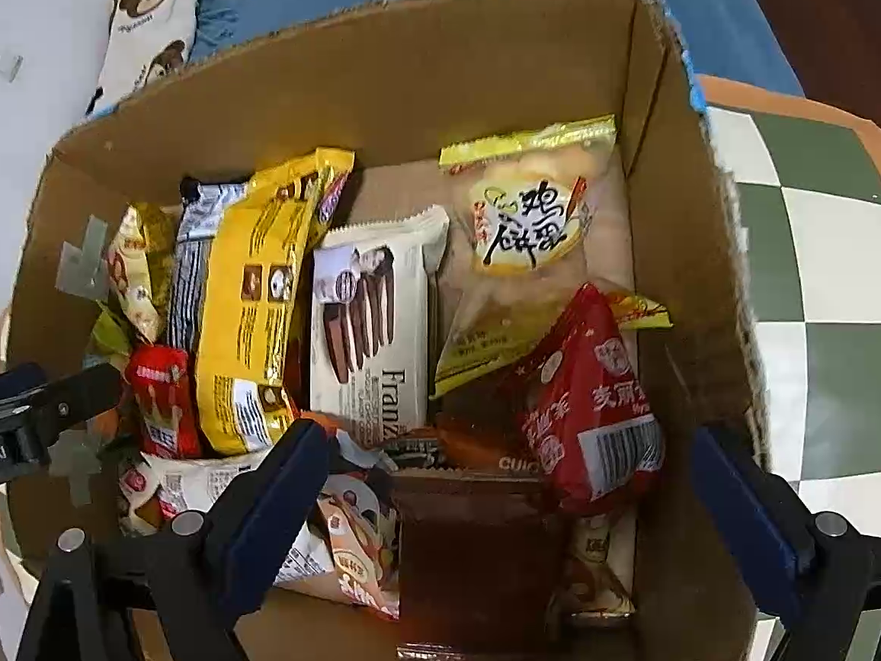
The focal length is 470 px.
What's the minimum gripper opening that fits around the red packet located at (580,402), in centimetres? Approx. 3.8 centimetres
